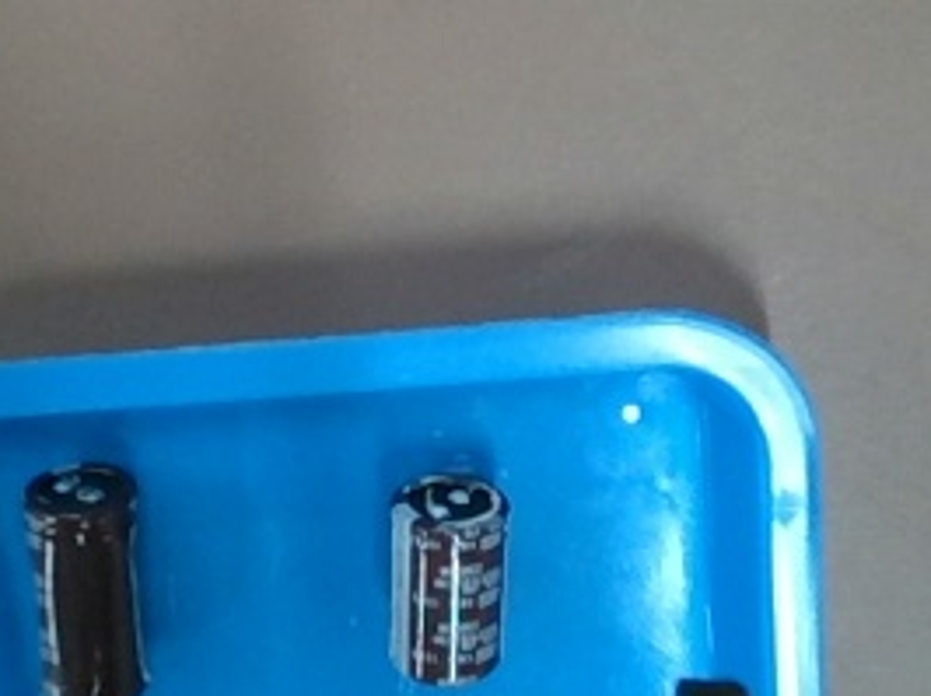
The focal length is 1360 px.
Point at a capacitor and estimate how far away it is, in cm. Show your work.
Pixel: (78, 505)
Edges: (36, 592), (134, 587)
Size in the image = √((134 − 36)² + (592 − 587)²) = 98 px
Physical size ≈ 2.5 cm
Distance from the camera = focal length × physical size / size in the image = 1360 × 2.5 / 98 = 34.7 cm
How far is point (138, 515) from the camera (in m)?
0.37
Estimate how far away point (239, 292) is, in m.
0.35
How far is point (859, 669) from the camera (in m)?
0.37
